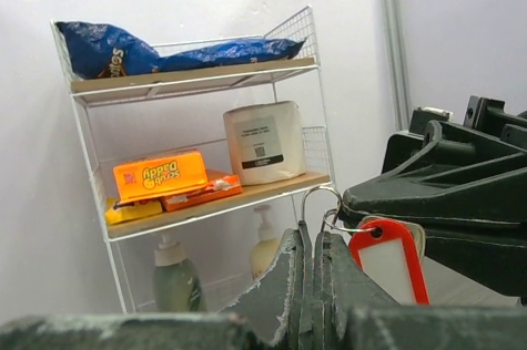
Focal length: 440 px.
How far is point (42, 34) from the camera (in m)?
0.62
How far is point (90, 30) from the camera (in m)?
0.51
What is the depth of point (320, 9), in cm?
90.0
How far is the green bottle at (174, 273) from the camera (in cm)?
61.0
